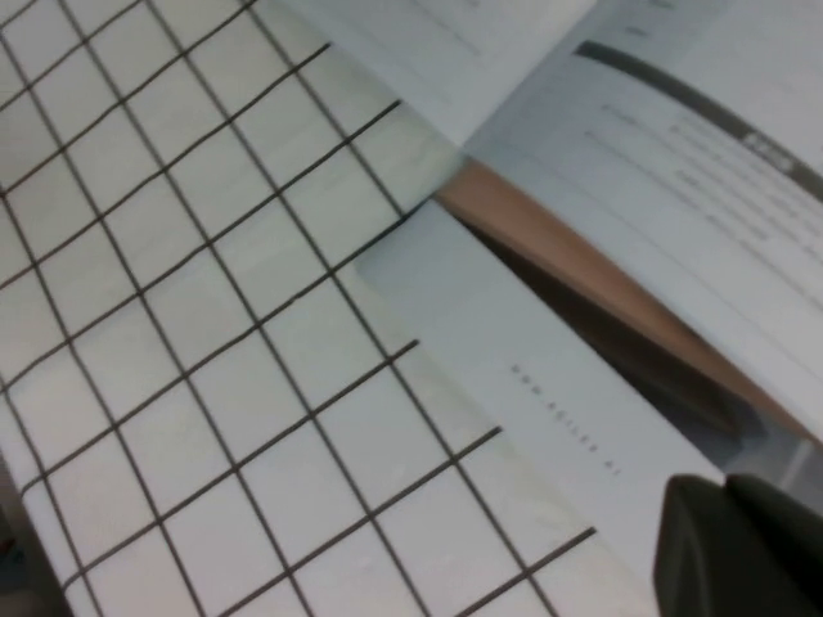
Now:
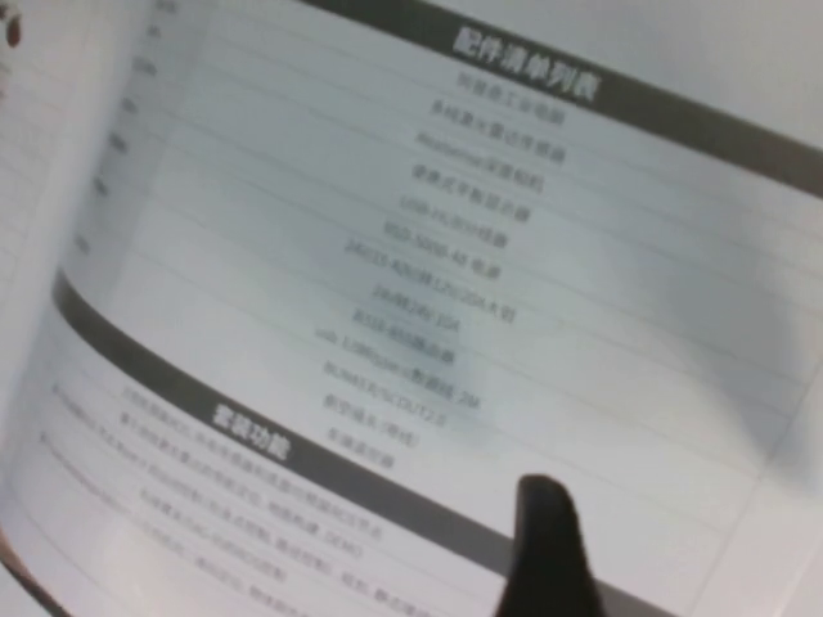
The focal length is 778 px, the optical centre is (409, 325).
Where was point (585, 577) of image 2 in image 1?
on the gripper
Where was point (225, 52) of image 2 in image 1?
out of view
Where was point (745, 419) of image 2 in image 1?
out of view
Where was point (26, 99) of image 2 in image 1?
out of view
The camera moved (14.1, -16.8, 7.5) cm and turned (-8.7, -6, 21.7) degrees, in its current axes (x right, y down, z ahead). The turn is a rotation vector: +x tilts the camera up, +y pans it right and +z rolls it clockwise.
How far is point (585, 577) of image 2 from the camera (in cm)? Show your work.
Match in image 1: it moves with the camera, so can't triangulate
Depth by eye ≈ 8.8 cm
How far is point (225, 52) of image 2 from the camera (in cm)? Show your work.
Match in image 1: out of view, so can't triangulate
Depth by eye ≈ 17.5 cm
